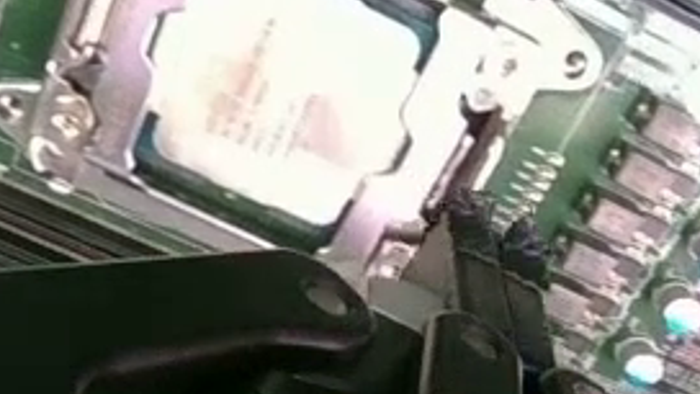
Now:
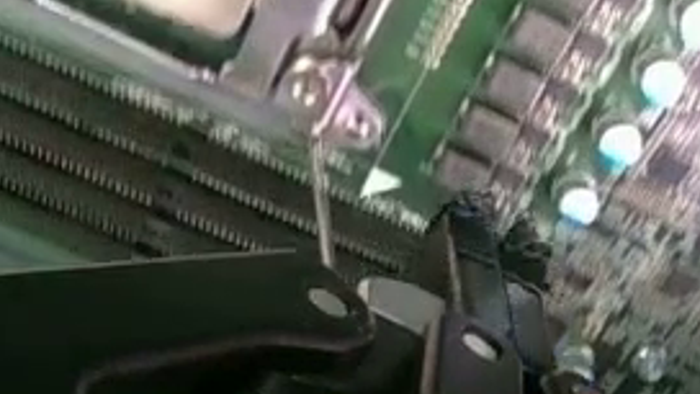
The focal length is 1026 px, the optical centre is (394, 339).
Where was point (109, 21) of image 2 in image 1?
[215, 211]
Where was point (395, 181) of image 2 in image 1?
hidden
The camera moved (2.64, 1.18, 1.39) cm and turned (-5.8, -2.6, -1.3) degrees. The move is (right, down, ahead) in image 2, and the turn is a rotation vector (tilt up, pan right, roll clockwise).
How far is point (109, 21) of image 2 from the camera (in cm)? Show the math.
Match in image 1: (215, 211)
Lens distortion: small
Corrected for the turn = (215, 211) rotated by (5.8, 2.6, 1.3) degrees = (264, 101)
Parallax in x = 264 - 109 = 155 px
Pixels from centre = 264 - 394 = -130 px
Depth = (focal length * move right - pixels from centre * move ahead) / parallax = (1026 * 2.64 - (-130) * 1.39) / 155 = (2708.64 - (-180.7)) / 155 = 2889.34 / 155 = 18.6 cm
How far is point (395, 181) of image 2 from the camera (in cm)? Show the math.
Match in image 1: hidden, so can't triangulate
Depth by eye ≈ 20.8 cm
